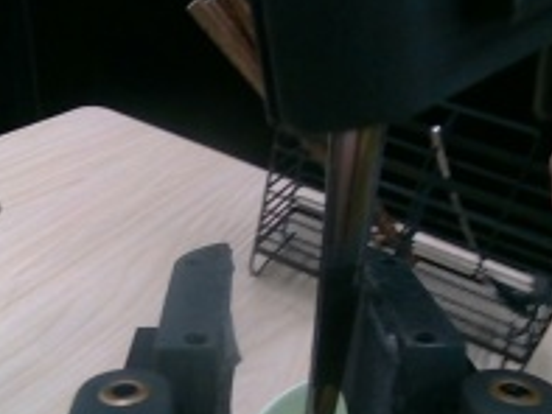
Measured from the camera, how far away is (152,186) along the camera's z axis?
22.12 inches

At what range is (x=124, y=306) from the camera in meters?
0.409

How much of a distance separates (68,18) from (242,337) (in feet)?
4.172

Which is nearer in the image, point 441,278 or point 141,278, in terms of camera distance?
point 141,278

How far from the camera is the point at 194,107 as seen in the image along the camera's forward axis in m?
1.361

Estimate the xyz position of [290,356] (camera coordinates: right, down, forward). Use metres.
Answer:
(0.009, 0.100, 0.401)

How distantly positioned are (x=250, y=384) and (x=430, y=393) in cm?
31.5

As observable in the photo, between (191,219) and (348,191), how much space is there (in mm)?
451

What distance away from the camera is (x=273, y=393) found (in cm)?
37.0

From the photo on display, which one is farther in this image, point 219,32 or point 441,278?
point 441,278

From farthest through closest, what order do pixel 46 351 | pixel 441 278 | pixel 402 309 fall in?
pixel 441 278
pixel 46 351
pixel 402 309

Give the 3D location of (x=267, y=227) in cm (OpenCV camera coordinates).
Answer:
(-0.7, 1.7, 47.3)

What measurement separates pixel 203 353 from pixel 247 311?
1.183 feet

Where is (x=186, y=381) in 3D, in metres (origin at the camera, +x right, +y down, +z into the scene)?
(-0.012, 0.023, 0.077)

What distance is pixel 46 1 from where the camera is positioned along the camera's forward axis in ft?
4.803

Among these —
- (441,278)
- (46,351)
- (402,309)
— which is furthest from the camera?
(441,278)

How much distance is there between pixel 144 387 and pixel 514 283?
498mm

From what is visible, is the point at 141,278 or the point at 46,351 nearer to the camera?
the point at 46,351

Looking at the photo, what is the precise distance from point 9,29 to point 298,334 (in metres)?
1.340

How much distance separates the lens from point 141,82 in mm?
1416

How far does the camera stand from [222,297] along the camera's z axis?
0.090 meters

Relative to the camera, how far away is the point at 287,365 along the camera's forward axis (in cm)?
39.4

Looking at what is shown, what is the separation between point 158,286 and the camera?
43.6 centimetres
